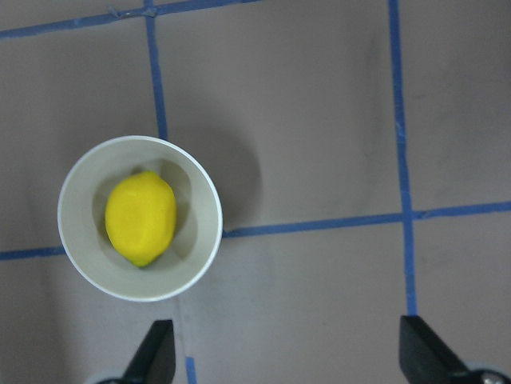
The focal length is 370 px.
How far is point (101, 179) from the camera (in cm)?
36.6
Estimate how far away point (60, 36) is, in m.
0.388
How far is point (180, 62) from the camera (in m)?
0.383
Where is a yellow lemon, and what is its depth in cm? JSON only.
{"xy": [140, 204], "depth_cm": 34.1}
